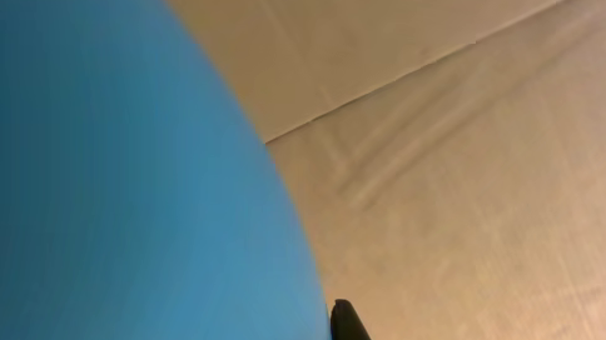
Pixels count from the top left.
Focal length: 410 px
Along the camera's viewing axis, pixel x=550, y=261 is 401 millimeters out.
distance from pixel x=550, y=261 to pixel x=600, y=89 is roughly 180 millimeters
Given pixel x=453, y=339 and pixel x=333, y=326, the farther one from the lens is pixel x=453, y=339.
The depth at pixel x=466, y=119 is 354 millimeters.
The distance between the lens and pixel x=600, y=89 is 315 millimeters.
